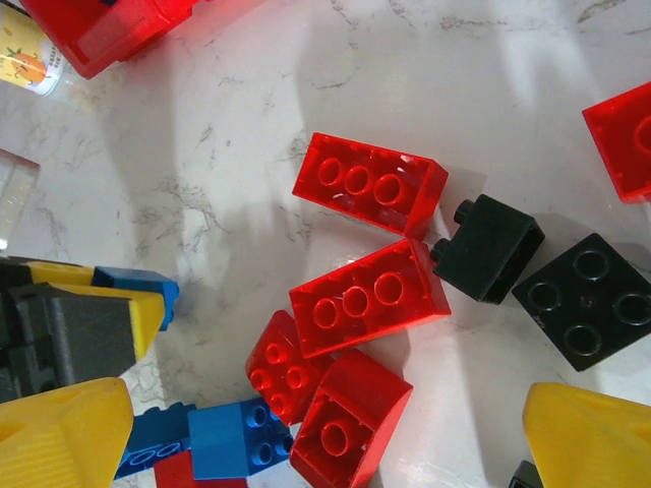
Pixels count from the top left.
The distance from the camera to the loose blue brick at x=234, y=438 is 181 millimetres.
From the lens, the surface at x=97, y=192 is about 357 millimetres away.
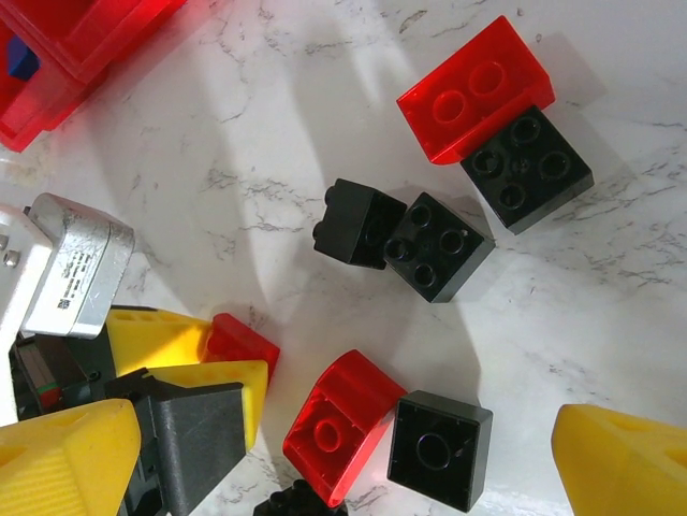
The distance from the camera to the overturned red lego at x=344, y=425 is 176 millimetres.
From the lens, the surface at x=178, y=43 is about 296 millimetres away.
